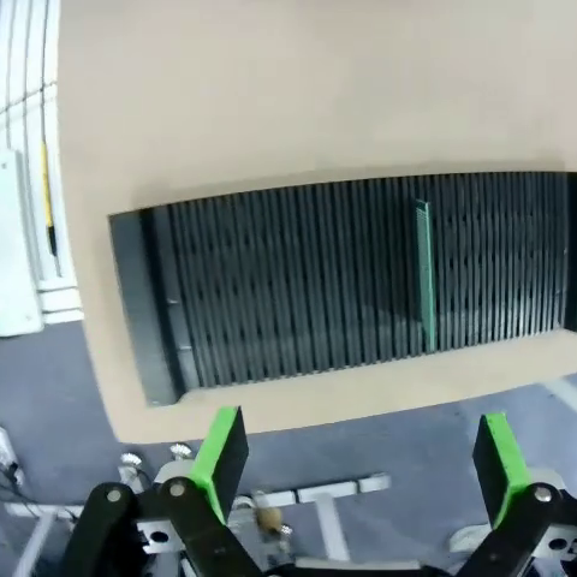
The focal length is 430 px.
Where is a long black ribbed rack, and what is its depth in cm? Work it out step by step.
Position in the image: (331, 290)
Endpoints: (350, 181), (381, 361)
Apparent size = √((381 − 350)² + (361 − 181)²) = 183 px
Physical size ≈ 17.5 cm
Depth = focal length × physical size ÷ apparent size = 430 × 17.5 ÷ 183 = 41.1 cm
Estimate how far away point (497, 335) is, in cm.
44.3
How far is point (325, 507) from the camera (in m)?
1.440
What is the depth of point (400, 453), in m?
1.552
